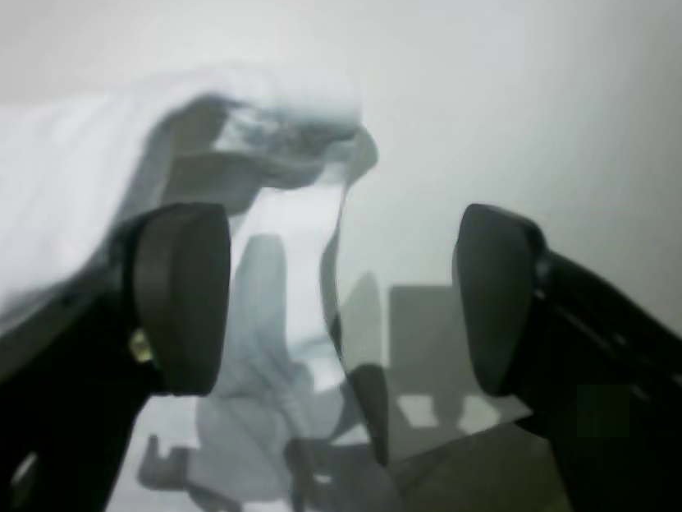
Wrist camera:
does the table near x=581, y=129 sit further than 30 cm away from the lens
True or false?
False.

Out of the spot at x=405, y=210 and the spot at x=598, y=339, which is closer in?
The spot at x=598, y=339.

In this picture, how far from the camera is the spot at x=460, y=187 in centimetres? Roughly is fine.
16 cm.

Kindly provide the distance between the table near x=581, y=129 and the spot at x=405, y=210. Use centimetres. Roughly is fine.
7 cm.

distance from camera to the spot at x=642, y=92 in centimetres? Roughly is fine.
15 cm.

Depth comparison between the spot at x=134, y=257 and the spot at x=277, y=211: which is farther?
The spot at x=277, y=211.

